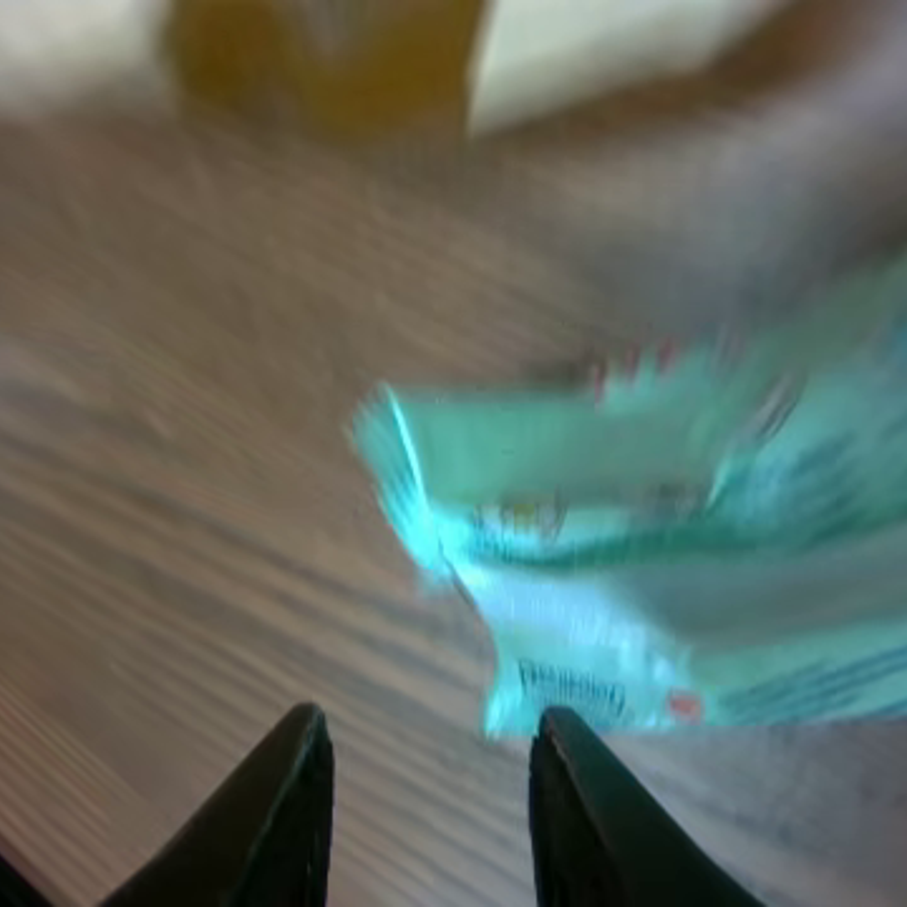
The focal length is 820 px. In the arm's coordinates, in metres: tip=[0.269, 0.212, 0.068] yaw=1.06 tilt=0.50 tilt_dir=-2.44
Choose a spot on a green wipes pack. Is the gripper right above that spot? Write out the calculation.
Green wipes pack: at (862, 515)
Spot straight below the gripper: (533, 623)
Offset right in the image: about 0.043 m
Offset up in the image: about 0.024 m
Image right, in the arm's axes = (cos(yaw), sin(yaw)) = (cos(1.06), sin(1.06)) = (0.489, 0.872)
Image up, in the arm's axes = (-sin(yaw), cos(yaw)) = (-0.872, 0.489)
Move = offset right * image right + offset up * image up = 0.043 * (0.489, 0.872) + 0.024 * (-0.872, 0.489) = (0.000, 0.049) m
Target = tip + move = (0.269, 0.212) + (0.000, 0.049) = (0.269, 0.261) m
Length of the move = sqrt(0.000^2 + 0.049^2) = 0.049 m
Lined up (within 0.02 m)? 0.049 >= 0.02, so no
